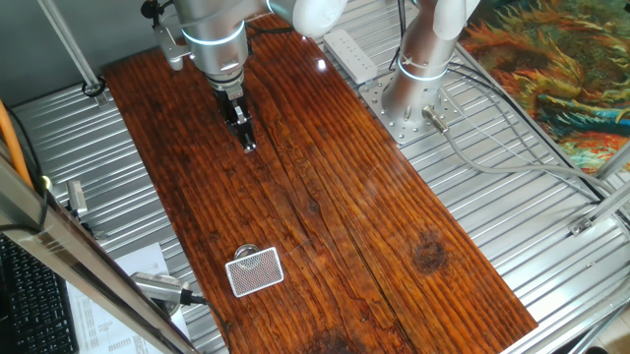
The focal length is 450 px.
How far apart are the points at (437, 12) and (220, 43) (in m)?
0.466
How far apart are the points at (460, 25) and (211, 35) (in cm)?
56.5
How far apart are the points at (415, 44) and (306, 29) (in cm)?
44.9
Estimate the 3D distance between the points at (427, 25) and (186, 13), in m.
0.540
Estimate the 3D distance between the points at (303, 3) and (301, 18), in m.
0.021
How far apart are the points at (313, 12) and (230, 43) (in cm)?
15.8
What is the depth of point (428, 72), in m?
1.088
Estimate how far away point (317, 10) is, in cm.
64.6
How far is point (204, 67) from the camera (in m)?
0.762
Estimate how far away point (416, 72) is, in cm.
109.5
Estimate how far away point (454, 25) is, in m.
0.967
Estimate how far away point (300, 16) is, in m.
0.647
